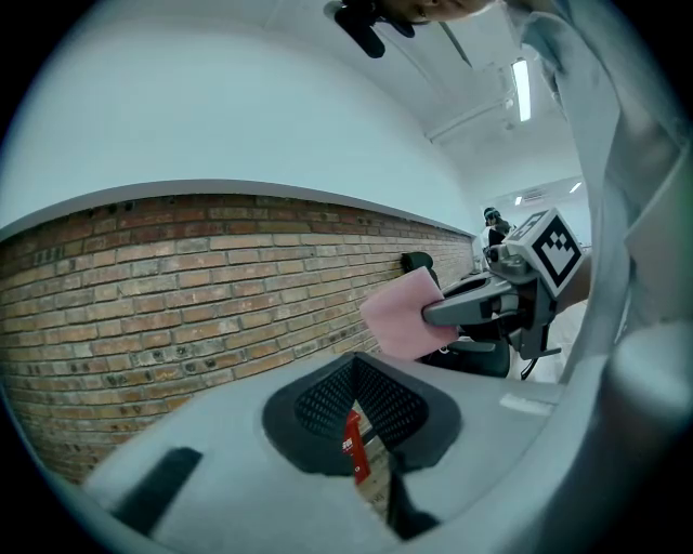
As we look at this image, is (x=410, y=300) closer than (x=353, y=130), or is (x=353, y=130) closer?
(x=410, y=300)

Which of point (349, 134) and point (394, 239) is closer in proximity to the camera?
point (349, 134)

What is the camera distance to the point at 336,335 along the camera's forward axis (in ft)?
2.470

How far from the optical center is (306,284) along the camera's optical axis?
0.696 metres

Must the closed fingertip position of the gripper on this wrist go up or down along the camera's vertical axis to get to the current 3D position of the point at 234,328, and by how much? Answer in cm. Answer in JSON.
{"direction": "down", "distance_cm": 13.6}

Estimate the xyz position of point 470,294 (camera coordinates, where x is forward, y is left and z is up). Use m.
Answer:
(0.157, -0.134, -0.022)

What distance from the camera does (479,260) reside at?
2472 mm

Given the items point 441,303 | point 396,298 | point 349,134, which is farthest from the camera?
point 349,134

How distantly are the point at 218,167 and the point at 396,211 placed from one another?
963mm

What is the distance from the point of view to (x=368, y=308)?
0.210 metres

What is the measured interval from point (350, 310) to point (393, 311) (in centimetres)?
63.7

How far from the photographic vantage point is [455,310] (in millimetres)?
160

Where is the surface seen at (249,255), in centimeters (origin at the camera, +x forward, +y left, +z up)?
(56.1, 37.9, 7.4)

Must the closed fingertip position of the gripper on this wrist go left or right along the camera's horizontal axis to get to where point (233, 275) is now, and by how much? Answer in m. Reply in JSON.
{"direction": "left", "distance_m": 0.428}

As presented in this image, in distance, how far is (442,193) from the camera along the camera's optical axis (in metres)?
1.615

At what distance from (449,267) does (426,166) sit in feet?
3.923

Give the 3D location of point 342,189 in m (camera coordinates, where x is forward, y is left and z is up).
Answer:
(0.689, 0.032, 0.388)

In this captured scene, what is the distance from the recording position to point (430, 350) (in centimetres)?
18.7

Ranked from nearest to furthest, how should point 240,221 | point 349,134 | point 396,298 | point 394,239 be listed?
point 396,298 < point 240,221 < point 349,134 < point 394,239

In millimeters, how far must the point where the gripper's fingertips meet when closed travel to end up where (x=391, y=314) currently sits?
102

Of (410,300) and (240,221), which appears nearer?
(410,300)

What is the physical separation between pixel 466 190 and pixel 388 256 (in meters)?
3.070

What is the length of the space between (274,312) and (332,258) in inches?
14.52

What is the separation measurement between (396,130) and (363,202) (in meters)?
1.090

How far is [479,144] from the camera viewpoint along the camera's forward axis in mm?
2105

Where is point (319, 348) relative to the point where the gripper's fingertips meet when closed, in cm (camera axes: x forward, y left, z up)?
(58.4, 14.2, -27.9)

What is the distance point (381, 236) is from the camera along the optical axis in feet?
3.428
